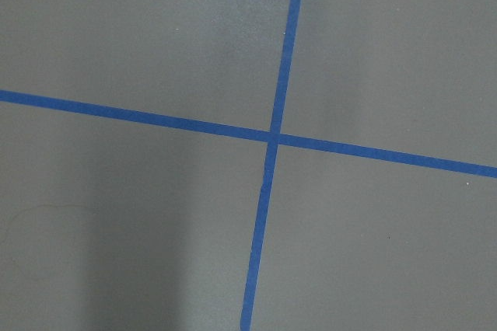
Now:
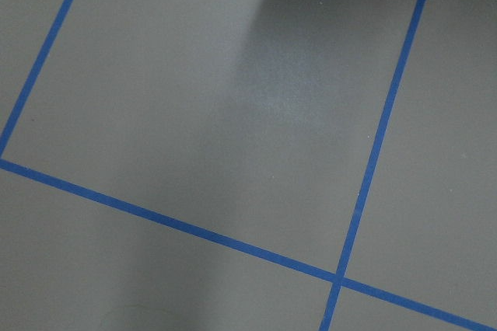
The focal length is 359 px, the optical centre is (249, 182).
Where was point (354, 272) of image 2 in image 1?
[289, 125]
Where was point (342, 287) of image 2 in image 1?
[280, 146]
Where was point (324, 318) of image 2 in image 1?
[264, 183]
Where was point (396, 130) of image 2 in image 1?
out of view
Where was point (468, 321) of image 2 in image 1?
[431, 161]
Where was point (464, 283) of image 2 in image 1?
[423, 118]
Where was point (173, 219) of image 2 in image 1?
[65, 98]
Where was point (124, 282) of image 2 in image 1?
[24, 180]
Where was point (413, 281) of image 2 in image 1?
[362, 126]
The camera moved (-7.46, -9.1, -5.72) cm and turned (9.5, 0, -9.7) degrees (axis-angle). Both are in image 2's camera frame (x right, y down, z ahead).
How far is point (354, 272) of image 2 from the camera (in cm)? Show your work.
Same point in image 1: (289, 125)
Lens distortion: small
Corrected for the turn = (289, 125) rotated by (-9.5, 0, 9.7) degrees = (293, 192)
Parallax in y = 192 - 272 = -80 px
Pixels from centre = 192 - 182 = 10 px
Depth = (focal length * move down - pixels from centre * move ahead) / parallax = (359 * (-9.1) - 10 * (-5.72)) / (-80) = (-3266.9 - (-57.2)) / (-80) = -3209.7 / (-80) = 40.1 cm
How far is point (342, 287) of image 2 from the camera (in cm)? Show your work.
Same point in image 1: (280, 146)
Lens distortion: small
Corrected for the turn = (280, 146) rotated by (-9.5, 0, 9.7) degrees = (281, 211)
Parallax in y = 211 - 287 = -76 px
Pixels from centre = 211 - 182 = 29 px
Depth = (focal length * move down - pixels from centre * move ahead) / parallax = (359 * (-9.1) - 29 * (-5.72)) / (-76) = (-3266.9 - (-165.88)) / (-76) = -3101.02 / (-76) = 40.8 cm
